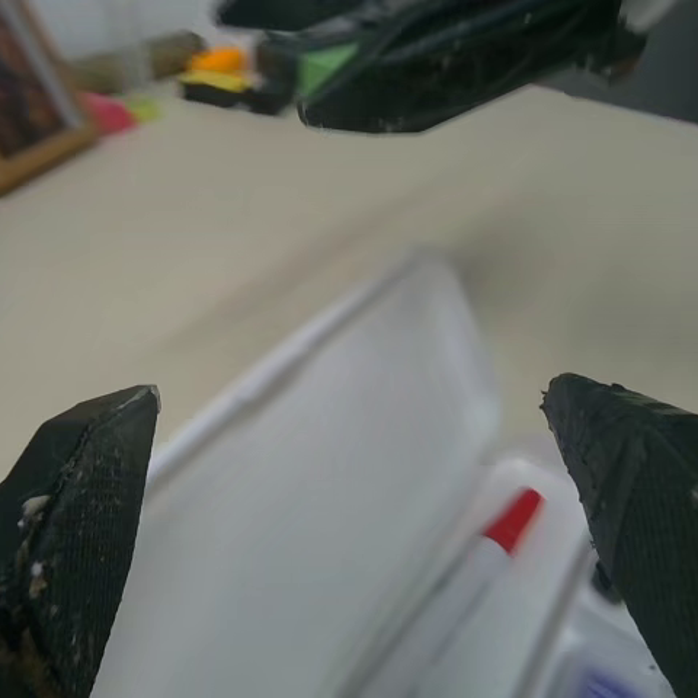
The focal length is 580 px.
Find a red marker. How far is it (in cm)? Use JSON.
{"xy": [451, 599], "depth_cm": 19.4}
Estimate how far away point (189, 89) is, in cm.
61.1
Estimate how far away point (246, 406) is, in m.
0.161
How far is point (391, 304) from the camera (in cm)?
20.6
